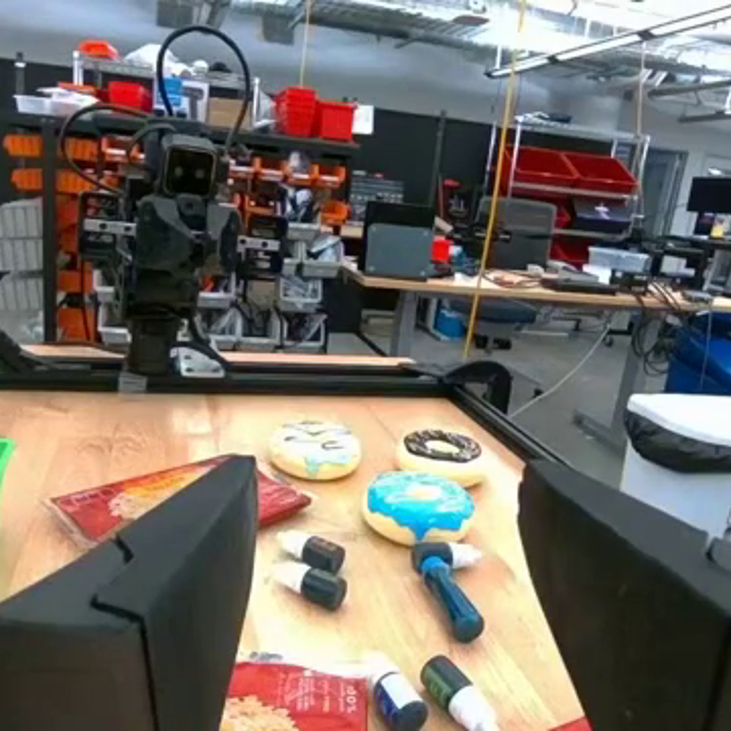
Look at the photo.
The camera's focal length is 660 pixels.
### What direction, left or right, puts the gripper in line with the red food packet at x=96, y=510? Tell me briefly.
Left for the red food packet at x=96, y=510.

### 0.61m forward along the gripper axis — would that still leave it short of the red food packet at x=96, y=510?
No

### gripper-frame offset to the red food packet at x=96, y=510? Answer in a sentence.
Move 0.167m to the left, 0.195m down and 0.295m forward.

